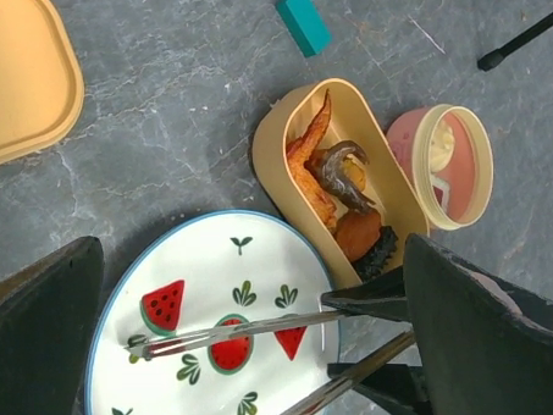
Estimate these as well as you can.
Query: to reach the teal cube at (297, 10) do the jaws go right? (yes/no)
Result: yes
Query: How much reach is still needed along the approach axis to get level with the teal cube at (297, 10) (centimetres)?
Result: 28.7 centimetres
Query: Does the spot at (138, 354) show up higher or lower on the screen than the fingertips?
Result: lower
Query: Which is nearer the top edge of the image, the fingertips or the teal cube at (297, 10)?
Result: the teal cube at (297, 10)
